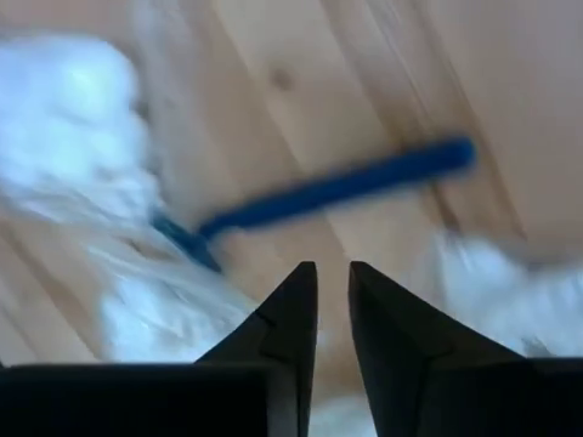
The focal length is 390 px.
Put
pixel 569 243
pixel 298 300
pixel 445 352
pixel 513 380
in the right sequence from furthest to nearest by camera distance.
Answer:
pixel 569 243, pixel 298 300, pixel 445 352, pixel 513 380

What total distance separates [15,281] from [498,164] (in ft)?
0.850

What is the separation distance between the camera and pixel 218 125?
146 millimetres

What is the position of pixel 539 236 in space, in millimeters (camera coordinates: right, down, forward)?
(77, 5, 121)

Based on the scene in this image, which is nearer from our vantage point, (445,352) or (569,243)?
(445,352)

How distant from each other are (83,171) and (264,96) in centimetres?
7.4

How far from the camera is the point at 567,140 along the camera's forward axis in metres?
0.108

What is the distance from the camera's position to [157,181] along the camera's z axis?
162 millimetres

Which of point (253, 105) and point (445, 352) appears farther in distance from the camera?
point (253, 105)

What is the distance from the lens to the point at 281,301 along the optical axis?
8.1cm

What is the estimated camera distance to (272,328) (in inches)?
2.73

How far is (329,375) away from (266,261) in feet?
0.197

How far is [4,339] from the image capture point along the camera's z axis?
0.268m

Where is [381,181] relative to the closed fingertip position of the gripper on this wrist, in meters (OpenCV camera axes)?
(0.016, -0.030, 0.019)

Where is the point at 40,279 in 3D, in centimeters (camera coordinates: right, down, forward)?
(-14.1, 3.4, 22.4)

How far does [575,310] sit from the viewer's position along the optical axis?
124mm

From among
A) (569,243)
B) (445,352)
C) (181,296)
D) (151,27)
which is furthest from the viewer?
(181,296)

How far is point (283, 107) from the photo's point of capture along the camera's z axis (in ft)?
0.439

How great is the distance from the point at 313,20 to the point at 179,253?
102 mm

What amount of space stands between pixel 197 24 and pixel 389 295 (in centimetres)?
10.9

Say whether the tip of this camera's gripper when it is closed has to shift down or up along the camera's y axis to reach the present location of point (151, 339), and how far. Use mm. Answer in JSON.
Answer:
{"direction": "down", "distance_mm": 35}

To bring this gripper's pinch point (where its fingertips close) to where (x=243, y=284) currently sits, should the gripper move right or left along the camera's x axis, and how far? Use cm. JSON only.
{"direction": "left", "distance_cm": 3.4}

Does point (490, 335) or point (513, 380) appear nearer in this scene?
point (513, 380)

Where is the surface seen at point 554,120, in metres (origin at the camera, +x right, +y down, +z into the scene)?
(0.073, -0.027, 0.107)

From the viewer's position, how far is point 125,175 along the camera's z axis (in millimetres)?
146

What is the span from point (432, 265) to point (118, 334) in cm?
13.9

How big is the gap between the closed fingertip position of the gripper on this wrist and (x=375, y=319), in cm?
2.4
